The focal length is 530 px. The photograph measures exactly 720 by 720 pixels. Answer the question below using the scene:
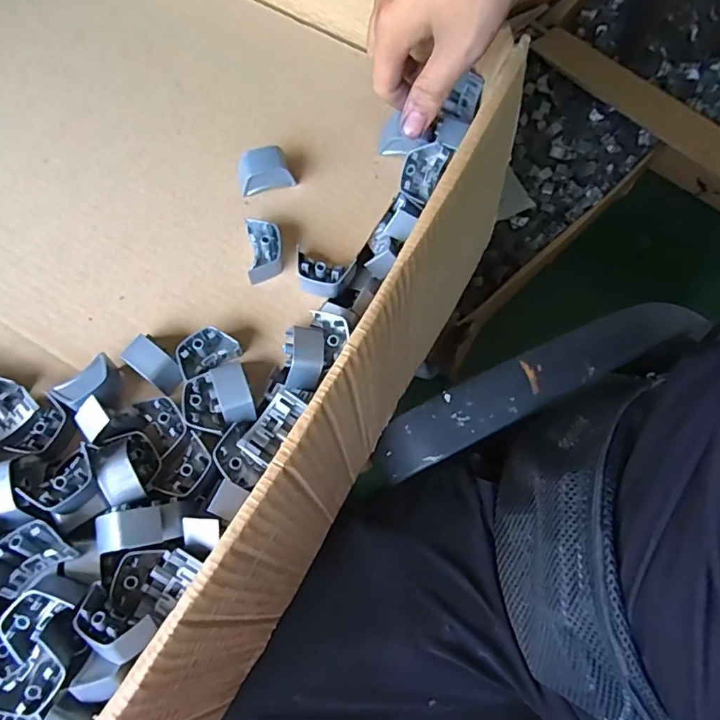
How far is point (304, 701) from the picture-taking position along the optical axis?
406mm

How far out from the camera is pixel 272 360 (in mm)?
325

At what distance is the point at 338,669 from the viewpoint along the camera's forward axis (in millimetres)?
405

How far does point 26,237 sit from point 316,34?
26.5cm

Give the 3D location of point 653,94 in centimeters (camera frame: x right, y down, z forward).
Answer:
(61.7, -56.2, 122.2)

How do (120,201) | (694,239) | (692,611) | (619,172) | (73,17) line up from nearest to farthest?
1. (692,611)
2. (120,201)
3. (73,17)
4. (619,172)
5. (694,239)

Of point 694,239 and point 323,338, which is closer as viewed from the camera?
point 323,338

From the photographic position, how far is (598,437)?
38.5cm

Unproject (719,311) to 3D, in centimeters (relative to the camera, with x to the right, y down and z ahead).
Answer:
(81.0, -10.6, 129.5)

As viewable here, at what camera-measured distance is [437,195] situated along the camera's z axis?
0.308 metres

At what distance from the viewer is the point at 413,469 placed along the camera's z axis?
0.445 meters

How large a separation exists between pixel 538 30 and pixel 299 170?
1.149 metres

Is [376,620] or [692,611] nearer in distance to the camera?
[692,611]

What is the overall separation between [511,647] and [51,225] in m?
0.468

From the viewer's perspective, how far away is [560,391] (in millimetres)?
450

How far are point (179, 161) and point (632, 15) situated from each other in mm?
1412

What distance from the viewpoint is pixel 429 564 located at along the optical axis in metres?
0.422

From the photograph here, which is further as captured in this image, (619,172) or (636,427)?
(619,172)

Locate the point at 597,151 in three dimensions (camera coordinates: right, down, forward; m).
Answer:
(0.464, -0.411, 1.122)

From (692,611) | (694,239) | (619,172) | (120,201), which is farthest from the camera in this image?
(694,239)

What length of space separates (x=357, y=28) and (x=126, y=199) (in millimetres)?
212

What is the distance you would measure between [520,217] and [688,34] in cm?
65.5

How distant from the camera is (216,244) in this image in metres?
0.352
